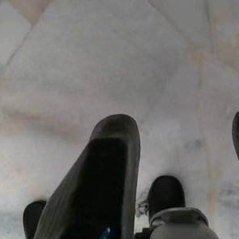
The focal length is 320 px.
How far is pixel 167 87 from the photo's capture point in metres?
0.69

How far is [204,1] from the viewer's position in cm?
69.1

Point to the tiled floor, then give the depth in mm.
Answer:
(126, 34), 707 mm

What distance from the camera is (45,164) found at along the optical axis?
2.298 ft

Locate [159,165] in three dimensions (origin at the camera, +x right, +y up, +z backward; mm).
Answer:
(84, -96, -672)

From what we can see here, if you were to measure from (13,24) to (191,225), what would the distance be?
0.62 m

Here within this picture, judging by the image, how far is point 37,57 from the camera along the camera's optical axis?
2.382 ft

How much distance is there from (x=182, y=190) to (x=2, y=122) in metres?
0.41

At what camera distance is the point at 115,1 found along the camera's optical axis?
0.72m

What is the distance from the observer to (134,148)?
0.09 meters

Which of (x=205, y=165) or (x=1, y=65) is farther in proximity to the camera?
(x=1, y=65)

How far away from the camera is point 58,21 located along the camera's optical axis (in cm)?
72.8

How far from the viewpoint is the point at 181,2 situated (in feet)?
2.29

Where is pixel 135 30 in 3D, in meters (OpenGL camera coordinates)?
(0.036, 0.195, -0.705)

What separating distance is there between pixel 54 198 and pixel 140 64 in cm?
64.5

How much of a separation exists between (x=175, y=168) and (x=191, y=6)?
1.161 ft
